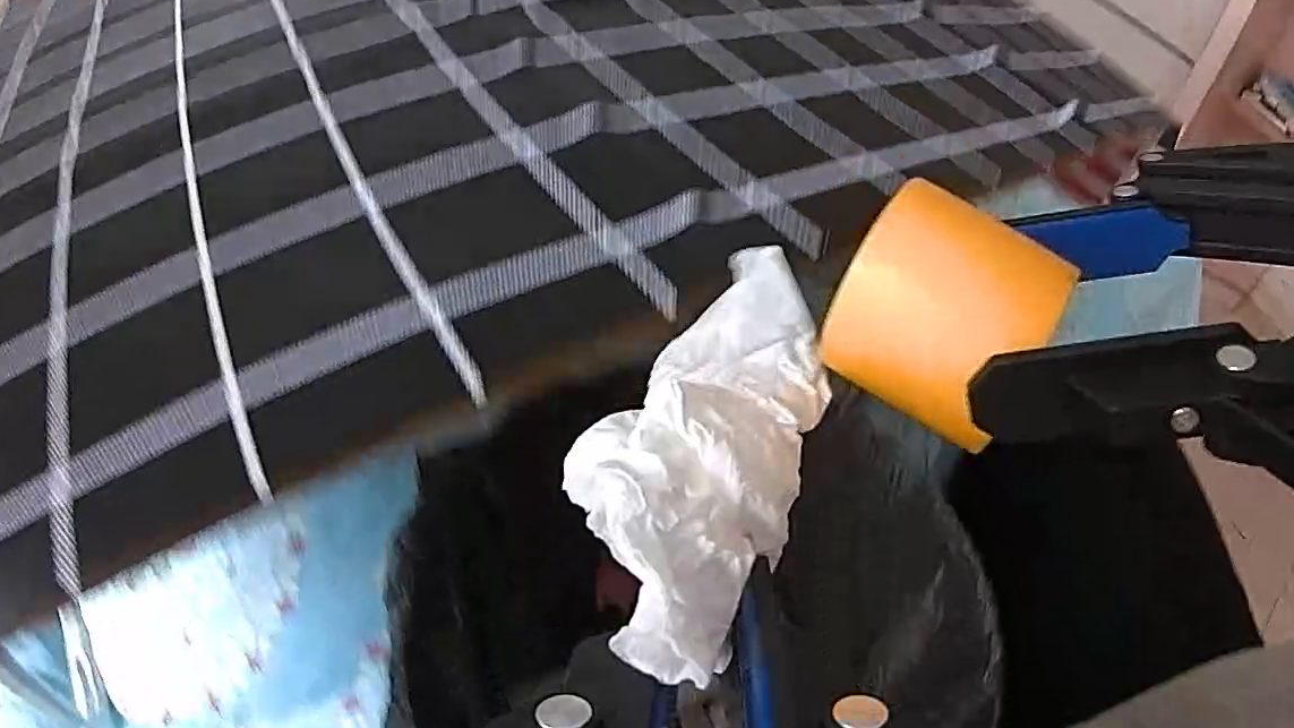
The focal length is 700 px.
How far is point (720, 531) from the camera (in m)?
0.114
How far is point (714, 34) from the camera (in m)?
0.258
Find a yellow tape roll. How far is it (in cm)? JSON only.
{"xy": [942, 290], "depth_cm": 13.4}
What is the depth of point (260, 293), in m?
0.140
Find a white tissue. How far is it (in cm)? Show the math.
Location: (684, 484)
Edge pixels: (616, 414), (792, 500)
Span in pixels = sqrt((792 - 616)^2 + (500 - 414)^2) = 196 px
Real span: about 3.5 cm
Distance = focal length * real span / span in pixels = 700 * 3.5 / 196 = 12.5 cm
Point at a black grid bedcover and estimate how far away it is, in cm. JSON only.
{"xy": [281, 187], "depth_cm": 16.3}
